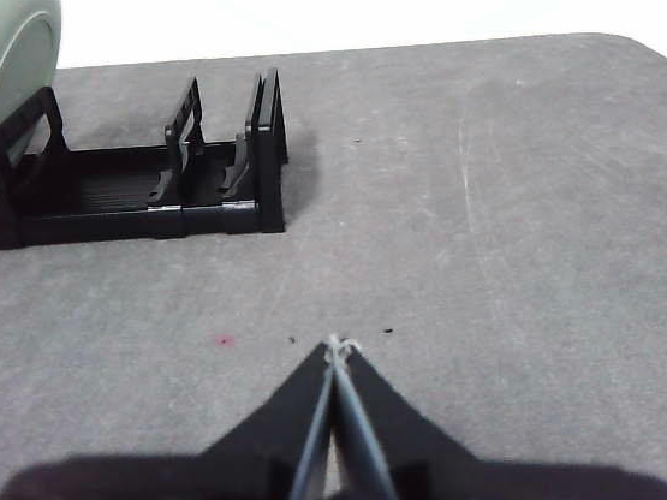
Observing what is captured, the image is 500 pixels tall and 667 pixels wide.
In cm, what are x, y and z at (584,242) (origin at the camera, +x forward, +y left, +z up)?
(34.5, -16.0, 0.5)

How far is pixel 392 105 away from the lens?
549 mm

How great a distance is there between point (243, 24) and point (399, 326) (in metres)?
0.526

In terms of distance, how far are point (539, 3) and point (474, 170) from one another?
372 millimetres

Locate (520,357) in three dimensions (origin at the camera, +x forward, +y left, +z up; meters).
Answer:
(0.271, -0.094, -0.054)

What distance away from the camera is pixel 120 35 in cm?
68.4

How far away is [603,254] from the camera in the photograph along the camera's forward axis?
334mm

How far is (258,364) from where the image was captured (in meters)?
0.277

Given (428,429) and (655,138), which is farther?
(655,138)

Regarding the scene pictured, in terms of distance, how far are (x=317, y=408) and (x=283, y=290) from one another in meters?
0.229

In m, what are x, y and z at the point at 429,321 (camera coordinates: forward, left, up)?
(0.296, -0.053, -0.039)

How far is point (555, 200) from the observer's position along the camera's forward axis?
38.8 cm

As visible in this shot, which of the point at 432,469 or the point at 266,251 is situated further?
the point at 266,251

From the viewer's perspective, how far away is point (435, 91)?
0.574 metres

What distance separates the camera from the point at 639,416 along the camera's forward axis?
240 millimetres

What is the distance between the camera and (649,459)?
0.223 metres

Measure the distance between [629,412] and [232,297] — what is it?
0.212 meters

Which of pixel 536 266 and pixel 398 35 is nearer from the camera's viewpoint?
pixel 536 266

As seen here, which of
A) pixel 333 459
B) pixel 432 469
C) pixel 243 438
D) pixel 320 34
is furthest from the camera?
pixel 320 34

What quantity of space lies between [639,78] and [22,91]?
0.574m

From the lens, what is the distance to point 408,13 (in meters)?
0.678

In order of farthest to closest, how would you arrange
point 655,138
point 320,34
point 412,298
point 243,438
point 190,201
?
1. point 320,34
2. point 655,138
3. point 190,201
4. point 412,298
5. point 243,438

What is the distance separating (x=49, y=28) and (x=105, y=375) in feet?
0.828
